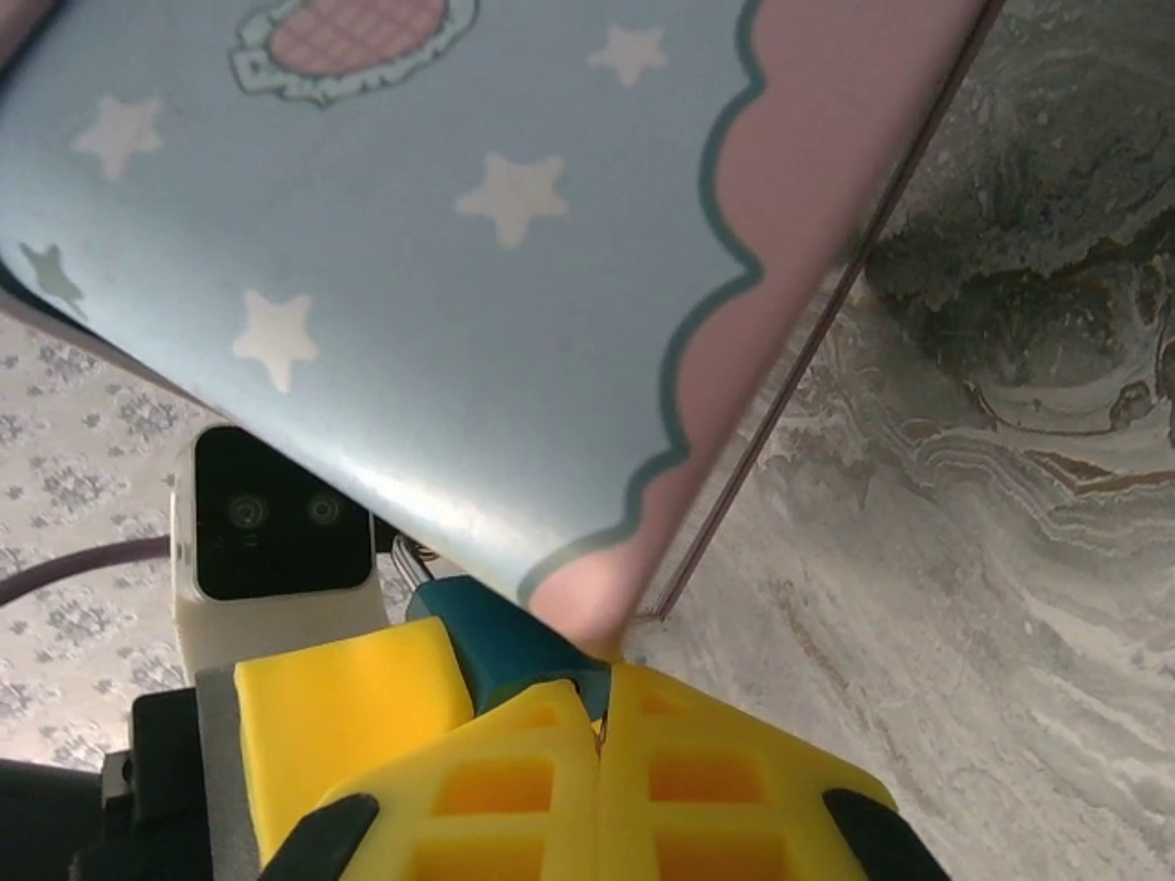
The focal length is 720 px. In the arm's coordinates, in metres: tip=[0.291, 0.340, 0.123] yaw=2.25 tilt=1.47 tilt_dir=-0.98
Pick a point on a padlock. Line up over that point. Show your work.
Padlock: at (481, 635)
Going straight down, the gripper lands at: (598, 712)
Offset right in the picture ≈ -0.008 m
Offset up in the picture ≈ 0.008 m
Picture right, in the arm's axes = (cos(yaw), sin(yaw)) = (cos(2.25), sin(2.25)) = (-0.628, 0.778)
Picture up, in the arm's axes = (-sin(yaw), cos(yaw)) = (-0.778, -0.628)
Move = offset right × picture right + offset up × picture up = -0.008 × (-0.628, 0.778) + 0.008 × (-0.778, -0.628) = (-0.001, -0.011) m
New position = tip + move = (0.291, 0.340) + (-0.001, -0.011) = (0.290, 0.329) m
Distance to move = √((-0.001)² + (-0.011)²) = 0.011 m
Lined up before moving (within 0.02 m)? 0.011 < 0.02, so yes
